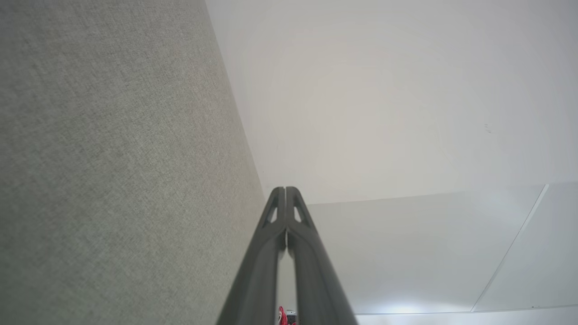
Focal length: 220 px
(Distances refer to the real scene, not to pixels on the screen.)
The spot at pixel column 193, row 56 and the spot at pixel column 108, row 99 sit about 5.3 in from each other.
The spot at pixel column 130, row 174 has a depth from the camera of 6.0 in.
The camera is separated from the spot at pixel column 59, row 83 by 4.5 in.
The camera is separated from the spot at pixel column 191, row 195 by 8.5 in.
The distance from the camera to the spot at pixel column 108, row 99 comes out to 5.6 in.
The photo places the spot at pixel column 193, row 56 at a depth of 9.9 in.
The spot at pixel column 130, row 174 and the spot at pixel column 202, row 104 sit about 5.0 in from each other.
